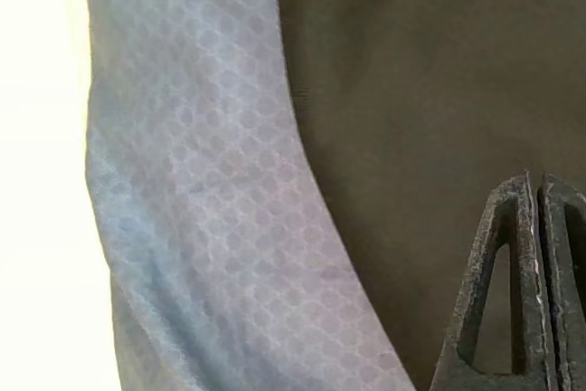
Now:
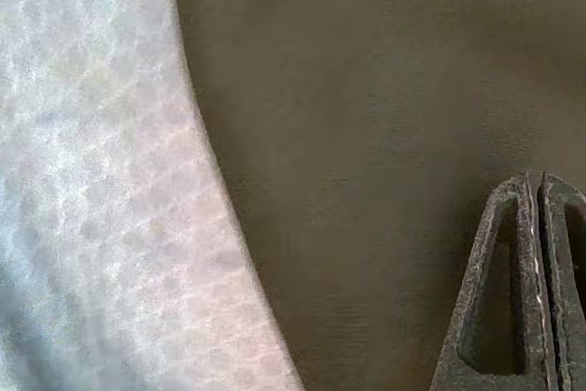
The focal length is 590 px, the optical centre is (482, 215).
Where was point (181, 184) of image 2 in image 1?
[295, 220]
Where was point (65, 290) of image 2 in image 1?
[216, 311]
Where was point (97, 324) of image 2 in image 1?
[241, 333]
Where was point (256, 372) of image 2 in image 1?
[358, 355]
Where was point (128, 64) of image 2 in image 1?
[253, 142]
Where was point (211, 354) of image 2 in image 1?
[324, 345]
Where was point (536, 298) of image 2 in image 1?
on the gripper
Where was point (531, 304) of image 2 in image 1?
on the gripper
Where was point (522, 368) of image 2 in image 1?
on the gripper
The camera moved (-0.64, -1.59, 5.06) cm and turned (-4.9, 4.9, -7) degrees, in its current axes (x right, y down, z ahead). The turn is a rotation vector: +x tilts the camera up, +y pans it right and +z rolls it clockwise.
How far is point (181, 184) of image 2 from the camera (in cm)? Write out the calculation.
Same point in image 1: (295, 220)
Lens distortion: small
Corrected for the turn = (295, 220) rotated by (4.9, -4.9, 7) degrees = (241, 142)
Disparity in x = 241 - 181 = 60 px
Pixels from centre = 241 - 482 = -241 px
Depth = (focal length × move right - pixels from centre × move ahead) / disparity = (590 × (-0.64) - (-241) × 5.06) / 60 = (-377.6 - (-1219.46)) / 60 = 841.86 / 60 = 14.0 cm
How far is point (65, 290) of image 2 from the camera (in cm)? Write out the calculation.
Same point in image 1: (216, 311)
Lens distortion: small
Corrected for the turn = (216, 311) rotated by (4.9, -4.9, 7) degrees = (148, 226)
Disparity in x = 148 - 65 = 83 px
Pixels from centre = 148 - 482 = -334 px
Depth = (focal length × move right - pixels from centre × move ahead) / disparity = (590 × (-0.64) - (-334) × 5.06) / 83 = (-377.6 - (-1690.04)) / 83 = 1312.44 / 83 = 15.8 cm
